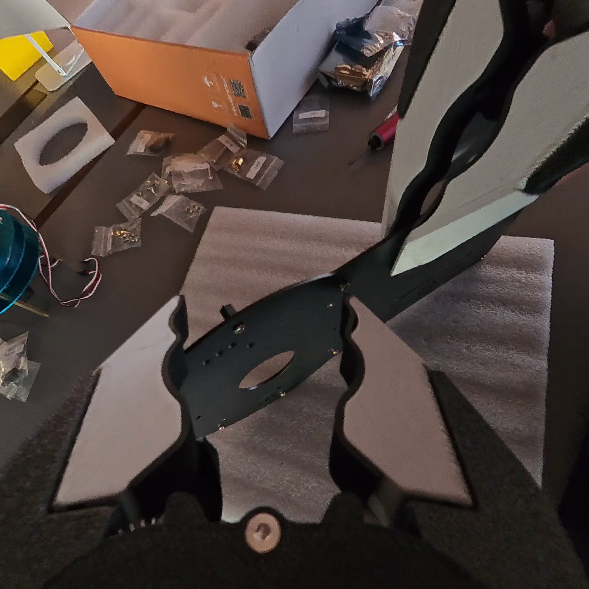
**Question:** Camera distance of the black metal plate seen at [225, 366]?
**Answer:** 0.145m

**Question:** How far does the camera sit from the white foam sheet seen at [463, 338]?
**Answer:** 0.257m

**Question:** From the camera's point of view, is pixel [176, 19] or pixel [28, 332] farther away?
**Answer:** pixel [176, 19]

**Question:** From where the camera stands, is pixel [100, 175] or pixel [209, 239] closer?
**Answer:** pixel [209, 239]

